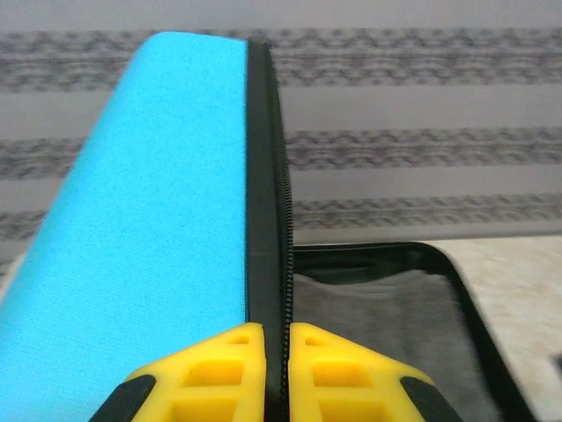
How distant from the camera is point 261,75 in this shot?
19.0 cm

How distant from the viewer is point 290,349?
0.075m

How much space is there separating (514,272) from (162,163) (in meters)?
0.670

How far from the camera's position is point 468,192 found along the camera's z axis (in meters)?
0.587

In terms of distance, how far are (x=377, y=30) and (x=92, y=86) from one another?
1.145 feet

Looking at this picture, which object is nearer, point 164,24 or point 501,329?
point 164,24

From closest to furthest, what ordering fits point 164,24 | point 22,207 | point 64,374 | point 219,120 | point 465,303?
1. point 64,374
2. point 219,120
3. point 164,24
4. point 465,303
5. point 22,207

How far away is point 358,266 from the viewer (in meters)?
0.538

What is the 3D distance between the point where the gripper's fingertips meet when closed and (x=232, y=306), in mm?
19

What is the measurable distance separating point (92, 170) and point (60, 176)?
0.444m

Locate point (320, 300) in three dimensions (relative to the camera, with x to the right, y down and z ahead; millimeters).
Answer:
(53, 102, 409)

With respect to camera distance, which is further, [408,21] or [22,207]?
[22,207]

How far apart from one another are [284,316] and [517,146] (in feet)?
1.917

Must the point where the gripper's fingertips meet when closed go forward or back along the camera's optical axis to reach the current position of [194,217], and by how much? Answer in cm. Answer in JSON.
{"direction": "forward", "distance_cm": 3.7}

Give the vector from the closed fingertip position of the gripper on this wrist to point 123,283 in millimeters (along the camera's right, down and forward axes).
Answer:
(-50, -12, 18)

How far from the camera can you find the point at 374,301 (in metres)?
0.412

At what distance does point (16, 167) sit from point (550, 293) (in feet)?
2.842

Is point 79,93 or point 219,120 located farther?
point 79,93

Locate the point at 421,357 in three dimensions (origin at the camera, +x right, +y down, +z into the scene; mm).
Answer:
(159, 155, 371)

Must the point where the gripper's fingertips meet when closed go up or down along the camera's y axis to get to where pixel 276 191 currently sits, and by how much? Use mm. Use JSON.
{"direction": "up", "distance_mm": 43}

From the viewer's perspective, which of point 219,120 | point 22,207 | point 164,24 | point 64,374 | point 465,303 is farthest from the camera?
point 22,207

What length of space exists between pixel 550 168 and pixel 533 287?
0.661 ft

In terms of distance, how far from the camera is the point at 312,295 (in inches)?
16.23

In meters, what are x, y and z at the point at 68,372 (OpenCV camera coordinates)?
(-0.057, 0.043, 0.093)

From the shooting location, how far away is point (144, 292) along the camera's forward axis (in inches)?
4.34

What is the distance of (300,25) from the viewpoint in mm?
391

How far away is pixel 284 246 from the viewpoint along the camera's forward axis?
0.370ft
